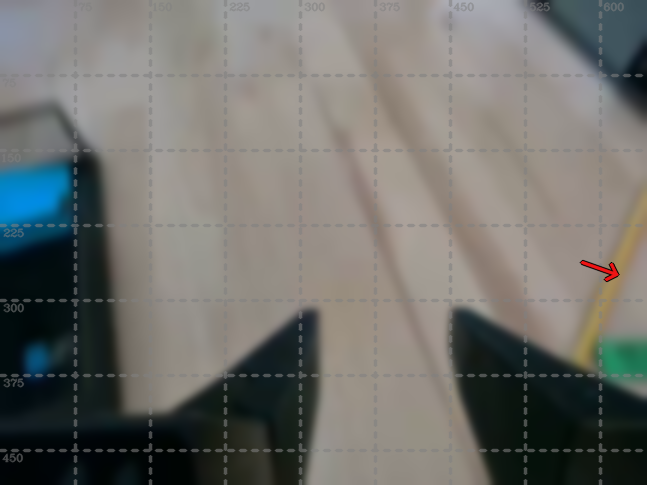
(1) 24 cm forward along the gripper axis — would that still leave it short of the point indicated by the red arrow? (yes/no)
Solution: No.
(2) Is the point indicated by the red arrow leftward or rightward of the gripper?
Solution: Right, that's it.
